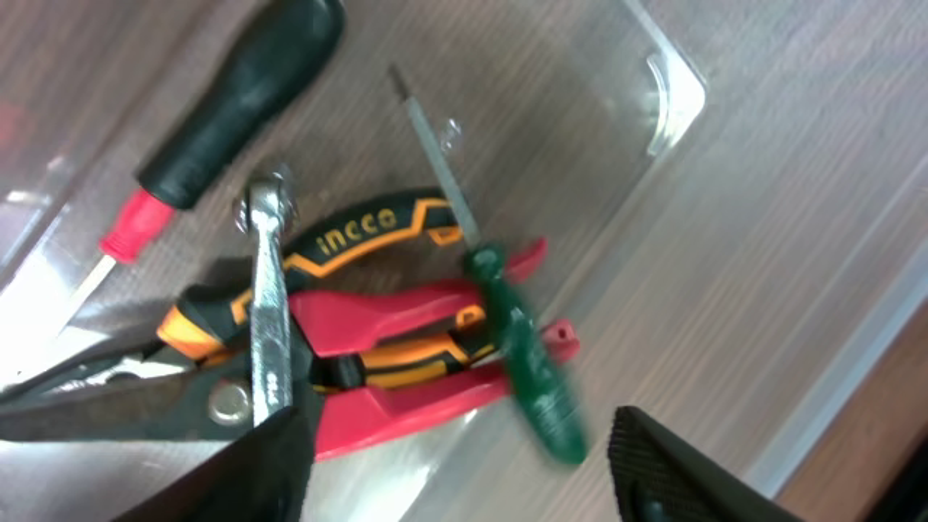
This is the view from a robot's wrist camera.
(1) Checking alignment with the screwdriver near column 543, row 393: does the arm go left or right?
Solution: Right
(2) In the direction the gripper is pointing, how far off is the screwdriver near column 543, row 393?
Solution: ~35 millimetres
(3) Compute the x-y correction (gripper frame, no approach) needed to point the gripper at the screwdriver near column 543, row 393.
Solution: 23 millimetres to the right; 21 millimetres down
